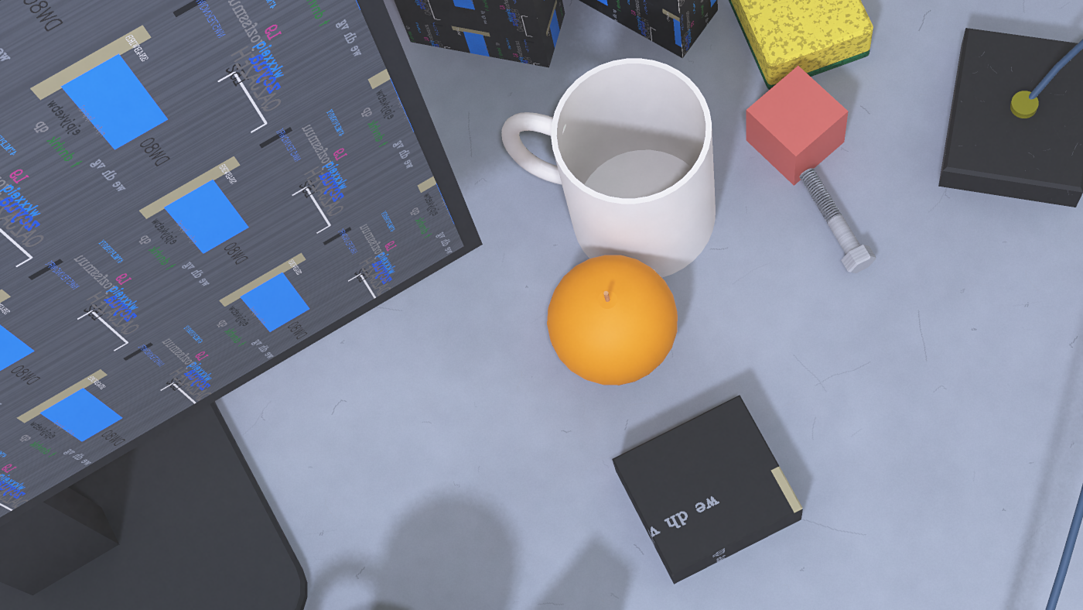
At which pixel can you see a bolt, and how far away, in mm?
(838, 224), 921 mm

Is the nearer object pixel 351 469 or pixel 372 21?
pixel 372 21

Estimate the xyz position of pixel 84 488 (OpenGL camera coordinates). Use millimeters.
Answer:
(-260, -104, -924)

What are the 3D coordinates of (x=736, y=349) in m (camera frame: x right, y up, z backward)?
(0.110, -0.025, -0.916)

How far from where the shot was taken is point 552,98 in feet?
3.226

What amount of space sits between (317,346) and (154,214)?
32.9cm

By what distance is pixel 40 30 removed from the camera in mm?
502

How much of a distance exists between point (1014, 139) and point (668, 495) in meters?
0.281

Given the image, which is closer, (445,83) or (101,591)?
(101,591)

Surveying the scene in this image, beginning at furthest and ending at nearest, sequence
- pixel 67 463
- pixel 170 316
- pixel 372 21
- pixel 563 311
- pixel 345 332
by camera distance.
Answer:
pixel 345 332 > pixel 563 311 > pixel 67 463 > pixel 170 316 > pixel 372 21

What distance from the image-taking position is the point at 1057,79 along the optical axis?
0.921 meters

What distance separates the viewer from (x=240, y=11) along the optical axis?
0.546 metres

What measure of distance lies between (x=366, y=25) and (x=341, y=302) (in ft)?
0.692

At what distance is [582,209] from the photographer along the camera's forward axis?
86.8 cm

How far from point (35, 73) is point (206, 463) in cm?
43.5

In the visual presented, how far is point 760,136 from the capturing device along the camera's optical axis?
0.933m

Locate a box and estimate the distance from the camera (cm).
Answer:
(708, 489), 86.1 cm

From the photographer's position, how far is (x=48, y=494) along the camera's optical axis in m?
0.783

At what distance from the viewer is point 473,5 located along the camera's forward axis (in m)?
0.939
